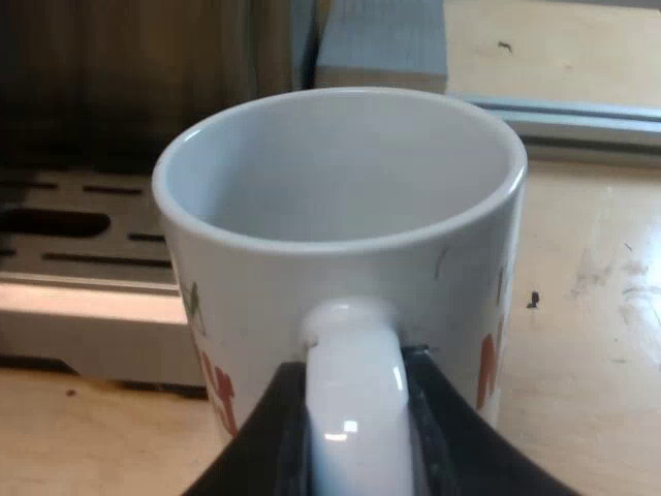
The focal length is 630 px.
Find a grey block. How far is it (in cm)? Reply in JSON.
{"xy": [382, 41], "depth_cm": 38.5}
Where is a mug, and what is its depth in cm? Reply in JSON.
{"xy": [341, 206], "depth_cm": 17.8}
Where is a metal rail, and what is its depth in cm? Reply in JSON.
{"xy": [578, 119], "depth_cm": 42.1}
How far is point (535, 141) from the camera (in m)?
0.431
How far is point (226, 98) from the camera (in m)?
0.333
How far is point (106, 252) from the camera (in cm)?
28.4
